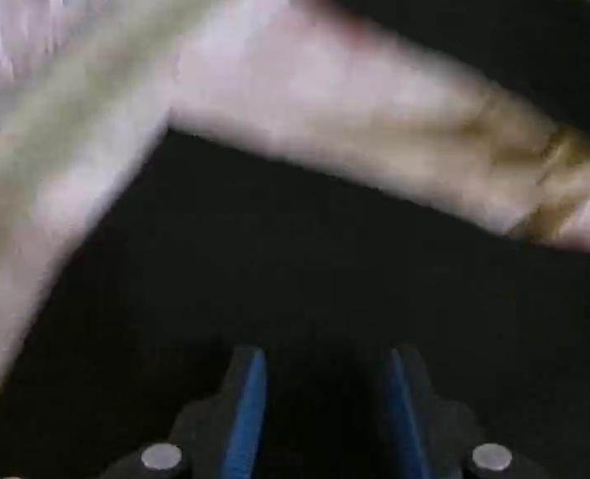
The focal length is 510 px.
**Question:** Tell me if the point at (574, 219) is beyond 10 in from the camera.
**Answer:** no

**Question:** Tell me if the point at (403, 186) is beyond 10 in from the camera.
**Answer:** no

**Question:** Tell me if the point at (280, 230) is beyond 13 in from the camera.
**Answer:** no

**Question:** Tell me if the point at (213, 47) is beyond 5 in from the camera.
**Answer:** yes

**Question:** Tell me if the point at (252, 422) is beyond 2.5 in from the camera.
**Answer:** yes

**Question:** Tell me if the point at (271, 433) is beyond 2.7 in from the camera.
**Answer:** yes

